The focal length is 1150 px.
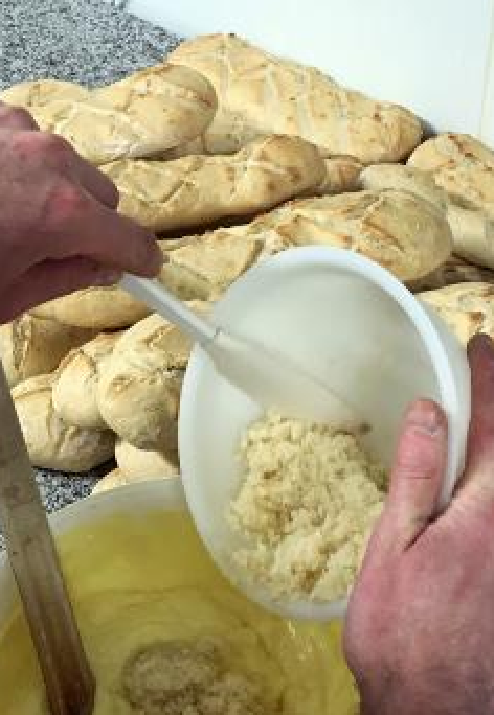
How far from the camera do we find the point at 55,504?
85cm

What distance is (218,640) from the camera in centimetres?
66

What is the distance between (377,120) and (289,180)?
0.65 ft

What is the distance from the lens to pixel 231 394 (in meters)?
0.60

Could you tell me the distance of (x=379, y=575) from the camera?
18.6 inches

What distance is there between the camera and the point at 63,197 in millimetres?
538

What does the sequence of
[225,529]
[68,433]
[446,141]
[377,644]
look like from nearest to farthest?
[377,644] < [225,529] < [68,433] < [446,141]

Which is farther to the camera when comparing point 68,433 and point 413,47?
point 413,47

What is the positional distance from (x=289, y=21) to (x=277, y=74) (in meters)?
0.14

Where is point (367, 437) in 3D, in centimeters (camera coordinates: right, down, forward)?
(6, 4, 61)

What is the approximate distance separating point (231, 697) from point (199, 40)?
0.78 m

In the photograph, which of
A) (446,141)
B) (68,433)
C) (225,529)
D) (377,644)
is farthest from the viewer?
(446,141)

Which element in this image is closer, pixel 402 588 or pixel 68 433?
pixel 402 588

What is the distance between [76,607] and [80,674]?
0.23ft

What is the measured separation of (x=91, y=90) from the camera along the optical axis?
3.77 feet

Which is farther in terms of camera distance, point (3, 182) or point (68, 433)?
point (68, 433)

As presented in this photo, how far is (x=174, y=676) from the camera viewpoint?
63 centimetres

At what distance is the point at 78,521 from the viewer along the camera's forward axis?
0.66 metres

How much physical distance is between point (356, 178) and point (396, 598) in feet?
1.96

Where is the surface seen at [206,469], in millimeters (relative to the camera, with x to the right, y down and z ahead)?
(-21, 59, 603)

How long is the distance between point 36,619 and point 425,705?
219mm

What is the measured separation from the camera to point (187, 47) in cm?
120

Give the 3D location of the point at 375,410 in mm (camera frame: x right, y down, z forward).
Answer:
(67, 28, 604)
